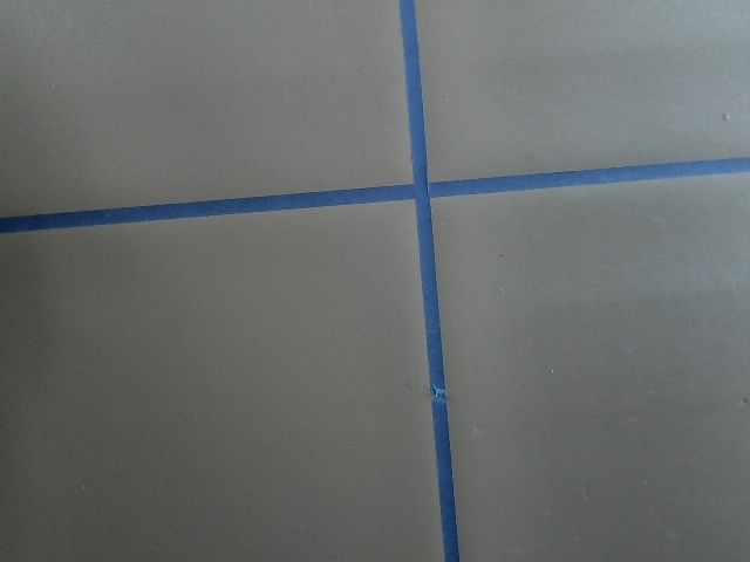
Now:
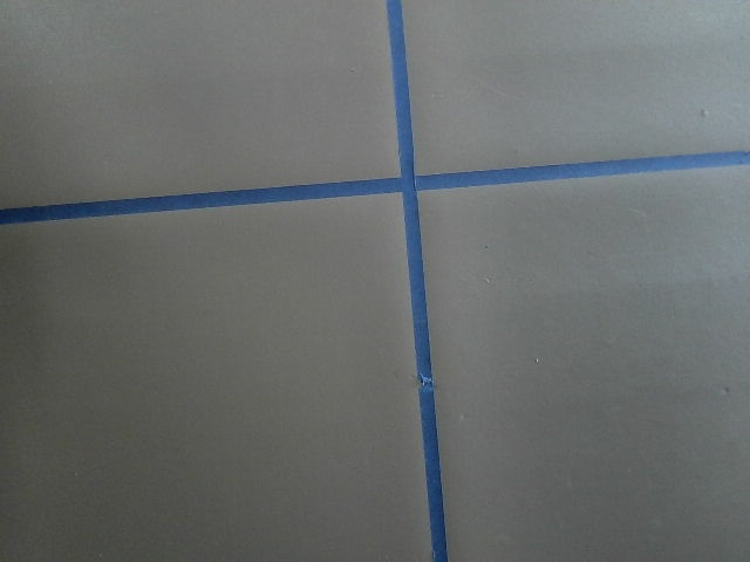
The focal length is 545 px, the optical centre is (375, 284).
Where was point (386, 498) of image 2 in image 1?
[398, 510]
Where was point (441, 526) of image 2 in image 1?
[453, 539]
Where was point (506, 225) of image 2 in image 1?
[522, 233]
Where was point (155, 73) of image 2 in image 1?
[160, 76]
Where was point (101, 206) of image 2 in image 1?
[106, 214]
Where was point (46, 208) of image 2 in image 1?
[49, 216]
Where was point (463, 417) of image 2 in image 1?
[477, 429]
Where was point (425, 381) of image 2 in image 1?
[438, 392]
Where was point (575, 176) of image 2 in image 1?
[593, 182]
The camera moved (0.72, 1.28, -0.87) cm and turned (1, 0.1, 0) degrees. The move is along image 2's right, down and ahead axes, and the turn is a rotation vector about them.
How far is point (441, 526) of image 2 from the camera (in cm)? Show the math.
Same point in image 1: (453, 539)
Lens distortion: small
Corrected for the turn = (453, 539) rotated by (-1, -0.1, 0) degrees = (453, 551)
Shift in y = 551 - 526 = 25 px
Pixels from centre = 551 - 284 = 267 px
Depth = (focal length * move down - pixels from centre * move ahead) / shift = (545 * 1.28 - 267 * (-0.87)) / 25 = (697.6 - (-232.29)) / 25 = 929.89 / 25 = 37.2 cm
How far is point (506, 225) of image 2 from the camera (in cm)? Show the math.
Same point in image 1: (522, 233)
Lens distortion: small
Corrected for the turn = (522, 233) rotated by (-1, -0.1, 0) degrees = (521, 243)
Shift in y = 243 - 225 = 18 px
Pixels from centre = 243 - 284 = -41 px
Depth = (focal length * move down - pixels from centre * move ahead) / shift = (545 * 1.28 - (-41) * (-0.87)) / 18 = (697.6 - 35.67) / 18 = 661.93 / 18 = 36.8 cm
